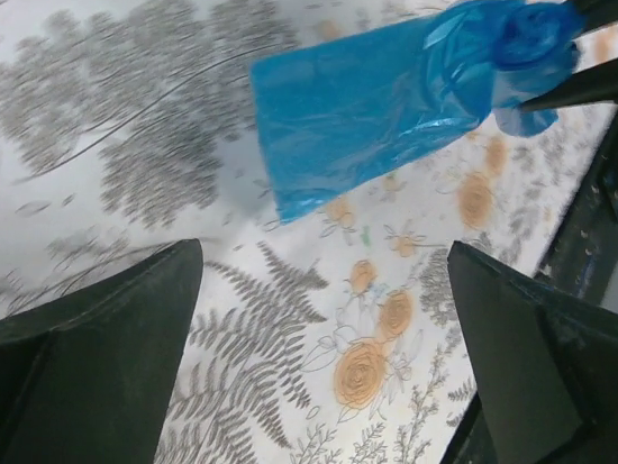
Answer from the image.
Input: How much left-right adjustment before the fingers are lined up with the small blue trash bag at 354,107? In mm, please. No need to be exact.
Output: Roughly 9 mm right.
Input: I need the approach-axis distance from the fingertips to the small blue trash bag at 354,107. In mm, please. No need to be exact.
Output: Looks like 29 mm.
